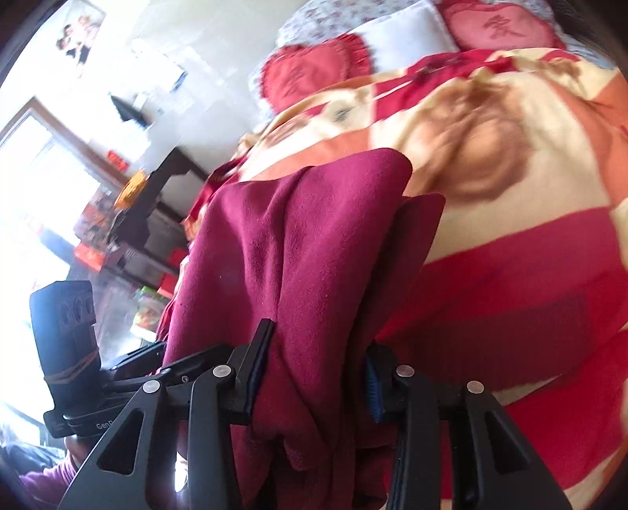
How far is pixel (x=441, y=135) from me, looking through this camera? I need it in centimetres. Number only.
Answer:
18.7
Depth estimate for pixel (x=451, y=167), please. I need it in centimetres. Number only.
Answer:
18.1
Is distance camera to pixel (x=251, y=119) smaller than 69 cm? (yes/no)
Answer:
No.
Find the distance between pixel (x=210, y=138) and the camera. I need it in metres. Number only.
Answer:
1.382
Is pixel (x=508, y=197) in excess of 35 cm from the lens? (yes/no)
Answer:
No.
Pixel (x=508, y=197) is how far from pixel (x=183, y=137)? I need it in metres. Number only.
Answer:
1.853
